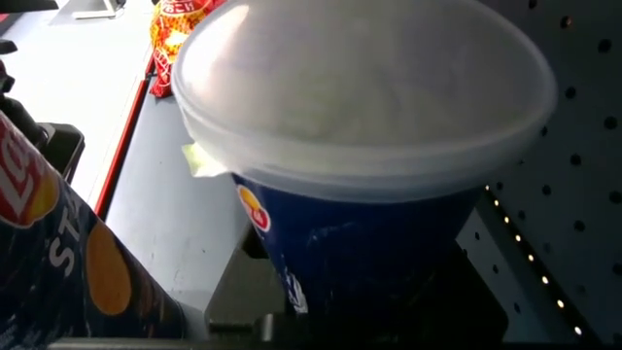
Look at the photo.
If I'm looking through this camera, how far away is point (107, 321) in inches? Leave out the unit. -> 5.8
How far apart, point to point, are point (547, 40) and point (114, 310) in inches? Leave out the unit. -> 10.7
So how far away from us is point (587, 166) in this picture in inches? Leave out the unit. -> 6.4
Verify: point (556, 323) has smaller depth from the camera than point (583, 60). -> no
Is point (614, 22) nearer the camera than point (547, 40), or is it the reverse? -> point (614, 22)
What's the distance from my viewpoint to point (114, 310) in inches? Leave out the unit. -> 6.0
